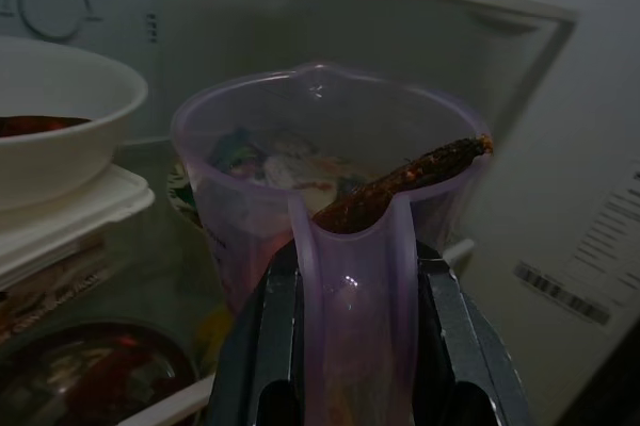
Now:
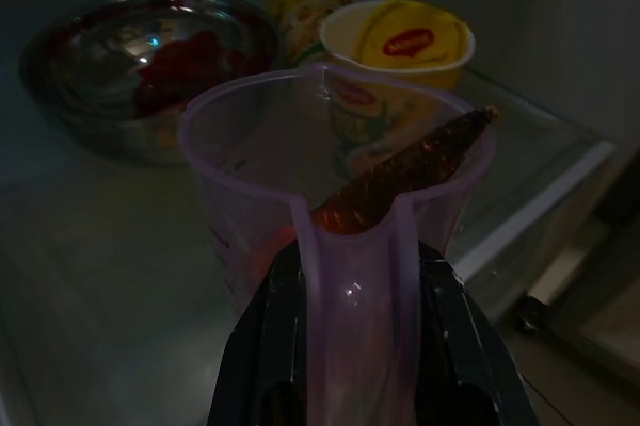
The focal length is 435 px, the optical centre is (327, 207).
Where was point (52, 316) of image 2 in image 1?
out of view
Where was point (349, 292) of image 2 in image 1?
moved
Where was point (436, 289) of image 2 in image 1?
on the gripper
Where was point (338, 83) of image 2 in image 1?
moved
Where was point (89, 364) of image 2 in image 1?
out of view
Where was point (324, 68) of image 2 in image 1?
moved
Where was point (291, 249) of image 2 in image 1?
on the gripper
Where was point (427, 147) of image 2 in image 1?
moved
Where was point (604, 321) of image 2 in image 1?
out of view
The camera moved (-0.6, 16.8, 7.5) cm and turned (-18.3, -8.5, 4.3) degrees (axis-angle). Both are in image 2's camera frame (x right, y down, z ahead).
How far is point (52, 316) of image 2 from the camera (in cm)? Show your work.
Match in image 1: out of view, so can't triangulate
Estimated depth ≈ 27.2 cm
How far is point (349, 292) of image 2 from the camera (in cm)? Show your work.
Match in image 1: it moved, so can't triangulate
Estimated depth ≈ 8.2 cm
